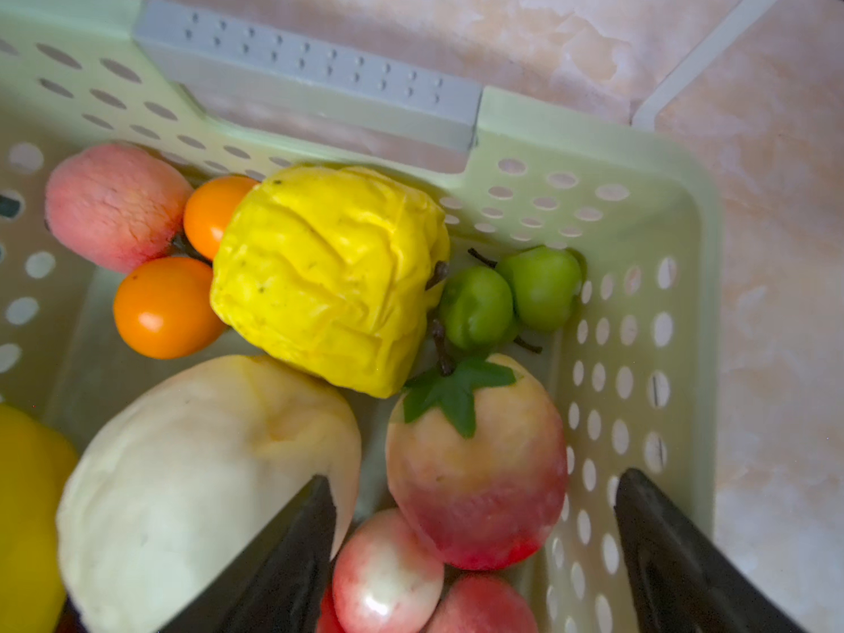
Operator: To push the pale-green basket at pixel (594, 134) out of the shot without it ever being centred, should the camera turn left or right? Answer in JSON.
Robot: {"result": "left"}
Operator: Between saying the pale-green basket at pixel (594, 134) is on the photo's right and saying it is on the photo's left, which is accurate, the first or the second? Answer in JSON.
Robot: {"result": "the first"}
